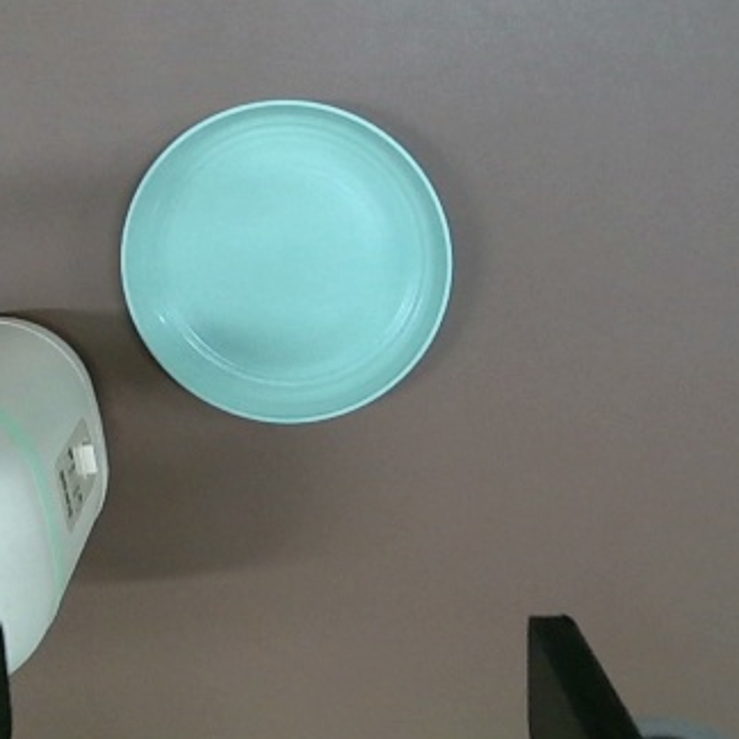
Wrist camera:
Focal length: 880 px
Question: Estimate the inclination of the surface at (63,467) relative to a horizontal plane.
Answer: 87 deg

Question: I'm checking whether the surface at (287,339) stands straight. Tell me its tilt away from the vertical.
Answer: 89 deg

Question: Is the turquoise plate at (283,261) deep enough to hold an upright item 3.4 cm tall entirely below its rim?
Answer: no

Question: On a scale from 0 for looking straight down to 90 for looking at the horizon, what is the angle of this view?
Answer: 20 deg

